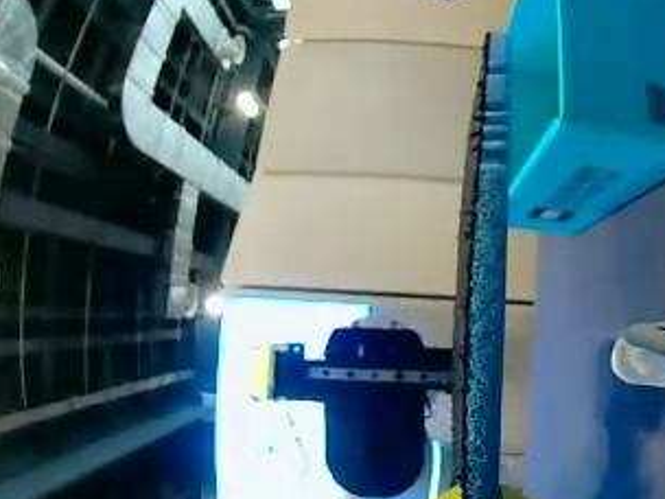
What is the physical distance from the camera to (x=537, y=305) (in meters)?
0.821

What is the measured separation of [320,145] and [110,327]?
13.494 feet

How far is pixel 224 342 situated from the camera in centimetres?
192.9

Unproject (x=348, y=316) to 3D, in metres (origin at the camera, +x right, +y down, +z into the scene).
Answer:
(0.065, 0.270, 1.875)

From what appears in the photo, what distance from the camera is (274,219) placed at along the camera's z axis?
2.228 metres

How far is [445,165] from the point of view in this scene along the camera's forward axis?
221.1cm

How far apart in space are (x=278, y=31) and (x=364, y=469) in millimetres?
6781

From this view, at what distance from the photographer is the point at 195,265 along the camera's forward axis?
21.243ft

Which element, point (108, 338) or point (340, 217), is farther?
point (108, 338)

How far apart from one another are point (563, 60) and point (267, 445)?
5.955ft

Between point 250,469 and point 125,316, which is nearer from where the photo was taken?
point 250,469

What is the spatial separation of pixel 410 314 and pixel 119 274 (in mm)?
4540

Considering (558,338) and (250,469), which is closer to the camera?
(558,338)

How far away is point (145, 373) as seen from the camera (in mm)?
5692

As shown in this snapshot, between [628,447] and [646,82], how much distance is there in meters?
0.381

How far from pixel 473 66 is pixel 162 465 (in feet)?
19.577

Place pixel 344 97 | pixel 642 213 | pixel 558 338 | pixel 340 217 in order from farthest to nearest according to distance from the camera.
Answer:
pixel 344 97 → pixel 340 217 → pixel 558 338 → pixel 642 213

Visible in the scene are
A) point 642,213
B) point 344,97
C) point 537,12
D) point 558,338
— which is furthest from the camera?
point 344,97

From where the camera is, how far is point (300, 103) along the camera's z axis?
95.52 inches

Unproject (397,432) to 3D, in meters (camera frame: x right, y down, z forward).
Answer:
(0.037, 0.113, 0.269)

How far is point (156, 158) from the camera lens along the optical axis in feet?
17.429

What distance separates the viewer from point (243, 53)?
6.276 m

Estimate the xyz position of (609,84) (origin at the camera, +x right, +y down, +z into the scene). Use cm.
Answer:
(21.5, -14.8, 31.7)
